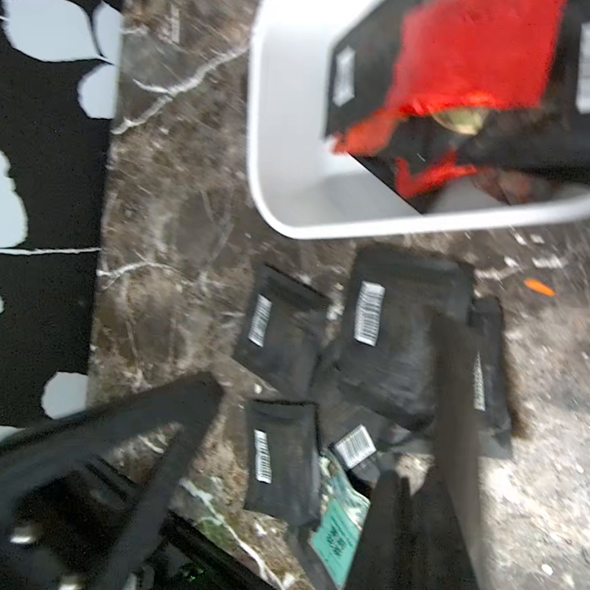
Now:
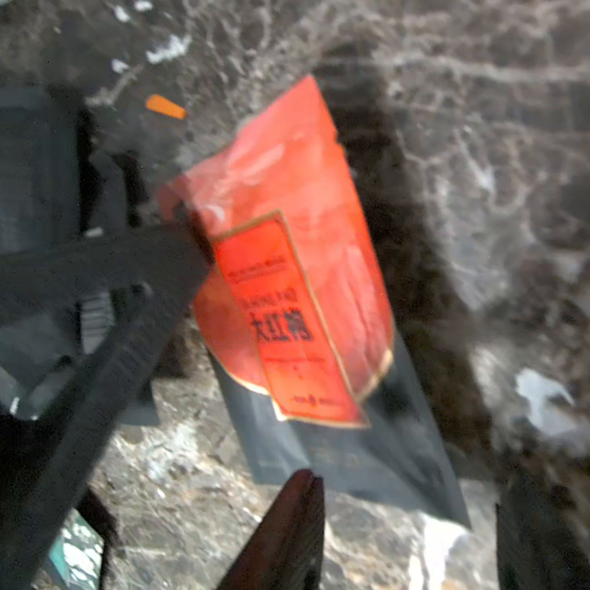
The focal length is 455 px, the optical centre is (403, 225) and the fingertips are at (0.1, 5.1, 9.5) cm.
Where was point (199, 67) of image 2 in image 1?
[570, 275]
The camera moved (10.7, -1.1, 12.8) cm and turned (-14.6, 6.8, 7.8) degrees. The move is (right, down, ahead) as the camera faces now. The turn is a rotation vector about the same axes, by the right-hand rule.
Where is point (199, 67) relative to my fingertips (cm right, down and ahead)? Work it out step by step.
In image 1: (570, 275)
Lens distortion: small
With the camera's turn undone = (570, 275) rotated by (14.6, -6.8, -7.8) degrees = (510, 140)
Parallax in x = 510 − 199 = 311 px
Pixels from centre = 510 − 403 = 107 px
Depth = (focal length × move right − pixels from centre × move ahead) / parallax = (455 × 10.7 − 107 × 12.8) / 311 = (4868.5 − 1369.6) / 311 = 3498.9 / 311 = 11.3 cm
Right of the camera ≈ -5.1 cm
Down from the camera ≈ -3.7 cm
From the fingertips = (right, down, depth) − fingertips = (-5.1, -3.7, 11.3) − (0.1, 5.1, 9.5) = (-5.2, -8.8, 1.8) cm
Would the fingertips close on that exact spot? no
